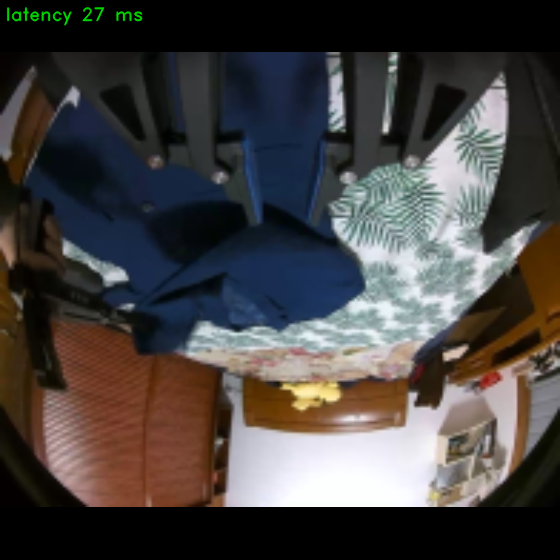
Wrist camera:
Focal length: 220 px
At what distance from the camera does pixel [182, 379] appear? Around 1.25 m
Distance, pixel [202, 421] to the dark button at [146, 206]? Around 1.72 m
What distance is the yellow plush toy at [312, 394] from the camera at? Around 1.47 m
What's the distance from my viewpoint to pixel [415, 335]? Around 0.71 m
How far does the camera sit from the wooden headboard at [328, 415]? Around 1.48 m
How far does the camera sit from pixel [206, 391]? Around 1.48 m
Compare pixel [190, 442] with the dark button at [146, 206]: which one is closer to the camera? The dark button at [146, 206]
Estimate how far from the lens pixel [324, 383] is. Around 1.44 m
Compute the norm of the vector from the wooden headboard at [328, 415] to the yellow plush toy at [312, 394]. Around 0.29 m
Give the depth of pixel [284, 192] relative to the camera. Around 0.23 m
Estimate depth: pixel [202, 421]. Around 1.32 m
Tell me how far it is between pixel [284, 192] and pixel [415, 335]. Around 0.79 m
